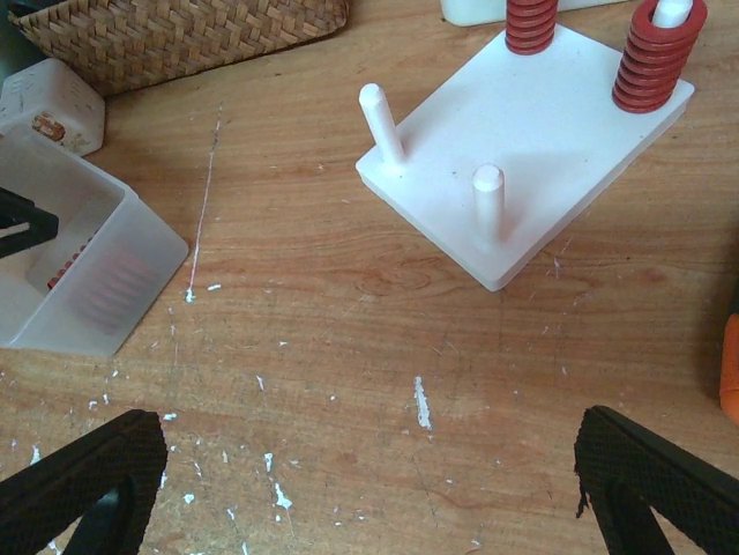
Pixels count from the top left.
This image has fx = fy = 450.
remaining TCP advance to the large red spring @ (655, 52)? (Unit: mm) 171 millimetres
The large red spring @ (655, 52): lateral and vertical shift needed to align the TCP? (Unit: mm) right: 135 millimetres; up: 72 millimetres
